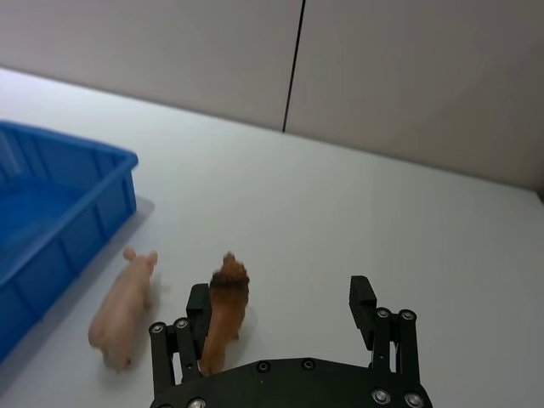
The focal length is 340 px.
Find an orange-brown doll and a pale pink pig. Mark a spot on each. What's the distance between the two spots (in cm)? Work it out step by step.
Orange-brown doll: pixel (229, 284), depth ≈ 26.2 cm
Pale pink pig: pixel (114, 323), depth ≈ 24.1 cm
Difference across the image ≈ 8.5 cm
Depth difference = 26.2 - 24.1 = 2.1 cm
Straight-line distance = √(difference across the image² + depth difference²) = √(8.5² + 2.1²) = 8.8 cm
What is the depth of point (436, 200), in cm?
48.7
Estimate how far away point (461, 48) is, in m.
0.443
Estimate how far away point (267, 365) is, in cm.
11.2
